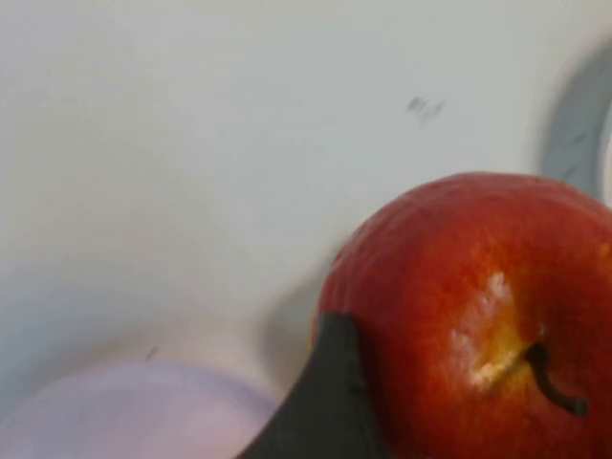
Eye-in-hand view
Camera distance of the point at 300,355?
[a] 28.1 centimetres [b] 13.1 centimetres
a
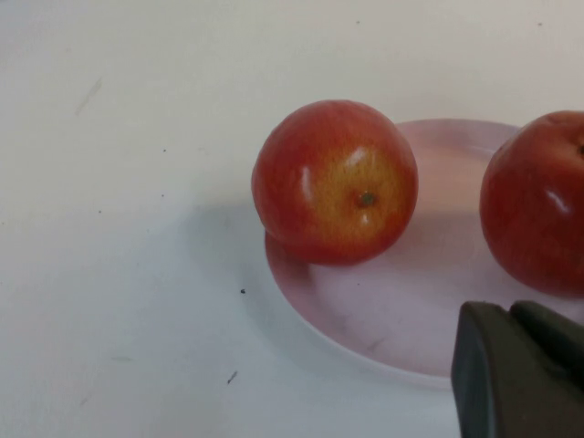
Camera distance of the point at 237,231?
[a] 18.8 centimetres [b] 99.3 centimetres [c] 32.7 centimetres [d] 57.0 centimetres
c
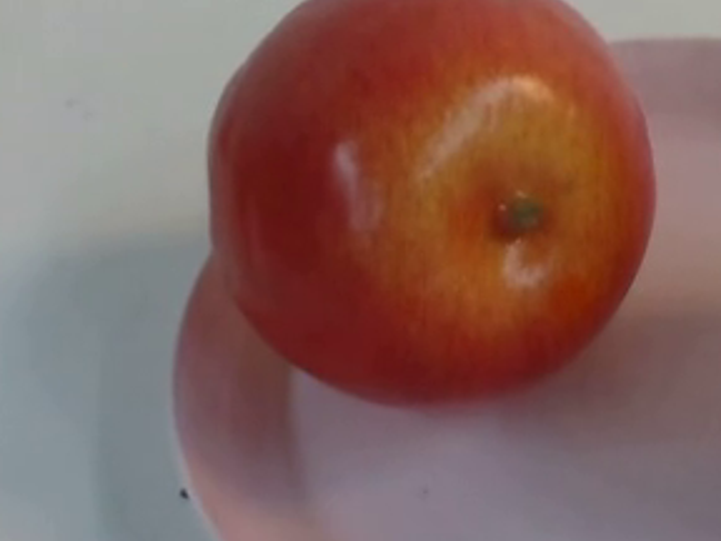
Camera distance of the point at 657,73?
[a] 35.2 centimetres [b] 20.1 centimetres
a
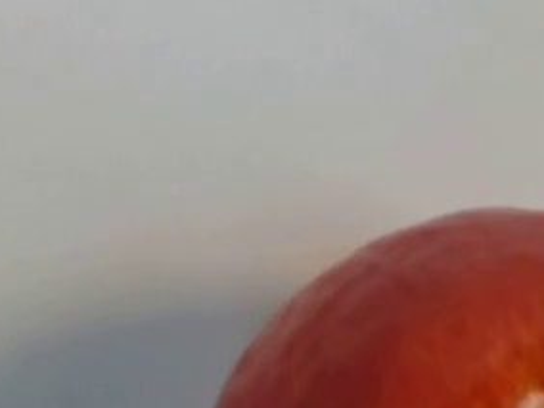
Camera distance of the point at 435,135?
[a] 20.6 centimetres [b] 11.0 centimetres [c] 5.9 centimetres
a
